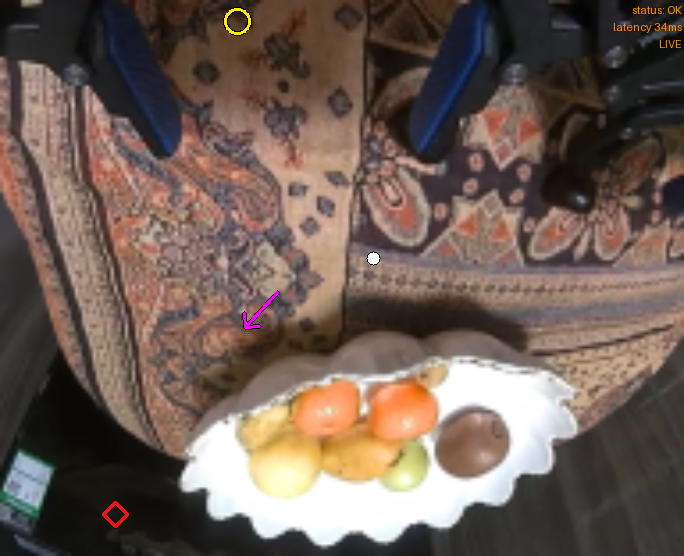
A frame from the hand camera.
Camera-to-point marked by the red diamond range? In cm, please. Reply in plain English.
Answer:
Around 28.4 cm.
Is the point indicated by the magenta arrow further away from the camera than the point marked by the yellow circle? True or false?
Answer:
True
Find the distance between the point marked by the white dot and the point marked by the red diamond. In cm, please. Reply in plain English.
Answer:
Around 36.4 cm.
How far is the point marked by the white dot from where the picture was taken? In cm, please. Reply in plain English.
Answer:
I'd say 20.1 cm.
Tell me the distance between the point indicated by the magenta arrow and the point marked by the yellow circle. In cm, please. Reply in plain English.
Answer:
Around 16.7 cm, point to point.
